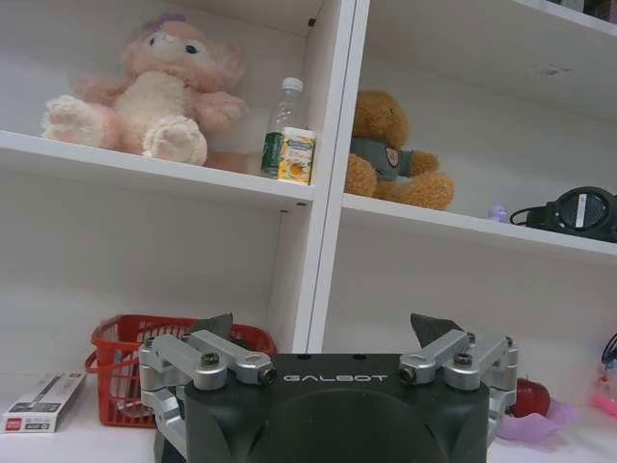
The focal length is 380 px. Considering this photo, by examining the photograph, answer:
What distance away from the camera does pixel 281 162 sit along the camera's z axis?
0.505 meters

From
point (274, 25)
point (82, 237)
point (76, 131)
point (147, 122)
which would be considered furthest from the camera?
point (274, 25)

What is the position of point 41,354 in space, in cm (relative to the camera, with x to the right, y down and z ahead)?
(-42.9, 19.8, 61.4)

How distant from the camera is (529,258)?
32.60 inches

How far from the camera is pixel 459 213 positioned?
797 millimetres

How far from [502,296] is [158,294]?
0.705 m

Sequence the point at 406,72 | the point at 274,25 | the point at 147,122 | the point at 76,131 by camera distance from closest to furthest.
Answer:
the point at 76,131, the point at 147,122, the point at 274,25, the point at 406,72

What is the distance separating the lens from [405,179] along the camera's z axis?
0.687 meters

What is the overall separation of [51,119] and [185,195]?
209mm

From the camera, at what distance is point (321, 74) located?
544 millimetres

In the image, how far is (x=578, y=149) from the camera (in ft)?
2.846

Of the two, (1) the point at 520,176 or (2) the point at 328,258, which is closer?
(2) the point at 328,258

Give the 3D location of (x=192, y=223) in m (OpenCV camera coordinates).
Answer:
(-0.198, -0.019, 0.669)

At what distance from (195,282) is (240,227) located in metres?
0.126

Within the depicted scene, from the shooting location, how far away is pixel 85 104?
17.74 inches

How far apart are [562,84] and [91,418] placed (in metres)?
1.004

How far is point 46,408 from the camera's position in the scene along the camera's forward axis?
47.1 cm

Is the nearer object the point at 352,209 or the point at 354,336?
the point at 352,209

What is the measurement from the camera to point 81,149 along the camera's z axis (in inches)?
16.28

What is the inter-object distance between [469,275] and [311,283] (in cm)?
46.8

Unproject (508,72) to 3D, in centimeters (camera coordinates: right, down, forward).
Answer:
(40.3, -31.8, 73.7)

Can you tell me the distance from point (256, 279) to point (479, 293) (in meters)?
0.477

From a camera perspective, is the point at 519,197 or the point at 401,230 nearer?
the point at 401,230
